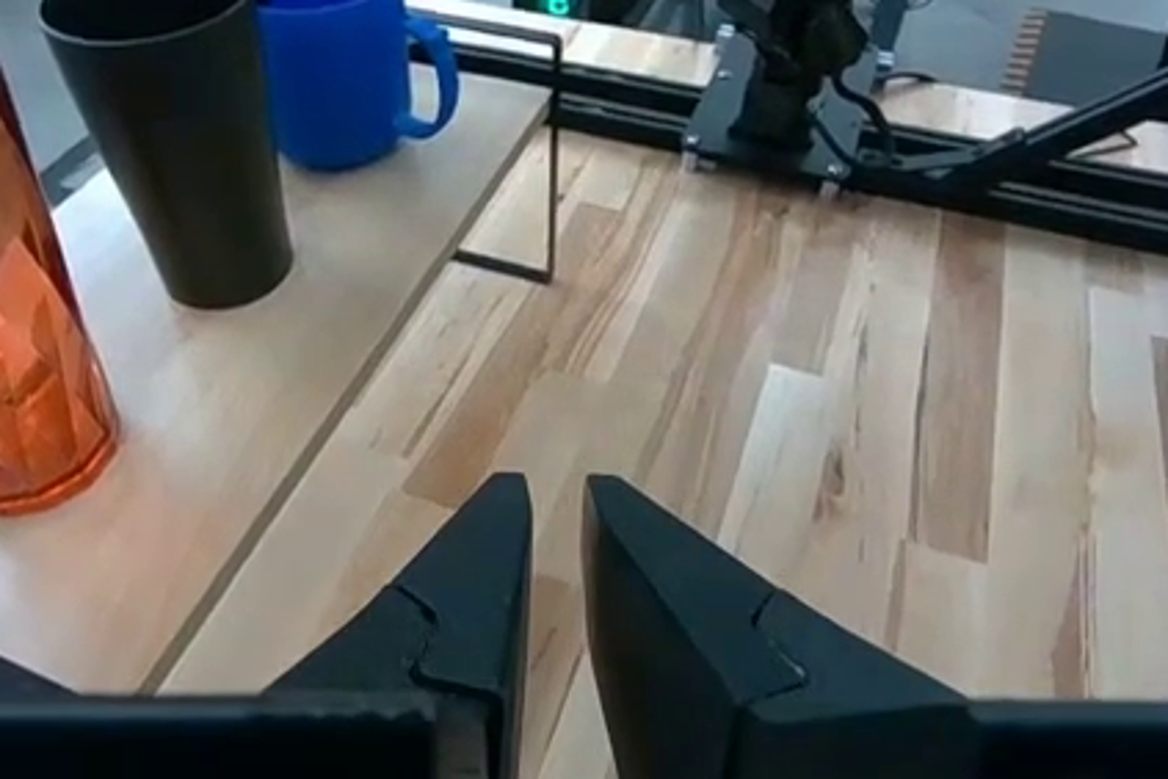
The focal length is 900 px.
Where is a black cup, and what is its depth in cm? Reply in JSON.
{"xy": [194, 95], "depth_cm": 31.6}
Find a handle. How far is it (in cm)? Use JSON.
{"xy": [421, 29], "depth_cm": 42.3}
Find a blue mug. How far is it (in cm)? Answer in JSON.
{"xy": [335, 23], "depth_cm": 39.5}
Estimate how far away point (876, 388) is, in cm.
56.3
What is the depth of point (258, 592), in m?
0.469
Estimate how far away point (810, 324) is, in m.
0.604
